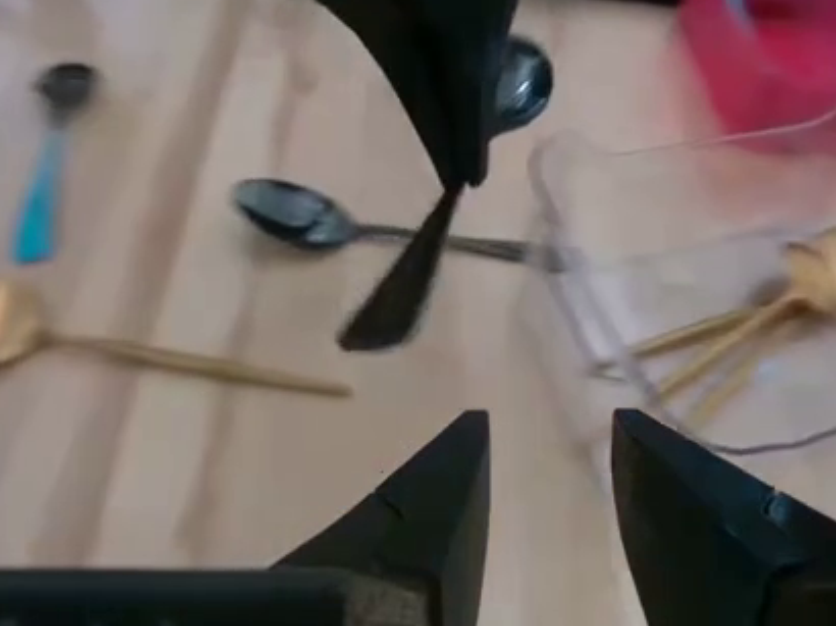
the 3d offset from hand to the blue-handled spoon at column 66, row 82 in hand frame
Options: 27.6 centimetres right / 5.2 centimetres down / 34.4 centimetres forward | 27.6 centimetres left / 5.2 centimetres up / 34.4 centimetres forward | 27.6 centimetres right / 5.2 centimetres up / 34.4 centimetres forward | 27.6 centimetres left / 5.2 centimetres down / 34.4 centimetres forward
27.6 centimetres left / 5.2 centimetres up / 34.4 centimetres forward
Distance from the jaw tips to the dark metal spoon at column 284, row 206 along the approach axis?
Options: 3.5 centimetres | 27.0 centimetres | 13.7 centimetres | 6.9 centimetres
27.0 centimetres
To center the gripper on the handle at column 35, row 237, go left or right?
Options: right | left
left
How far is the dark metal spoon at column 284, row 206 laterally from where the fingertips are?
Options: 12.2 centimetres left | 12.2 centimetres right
12.2 centimetres left
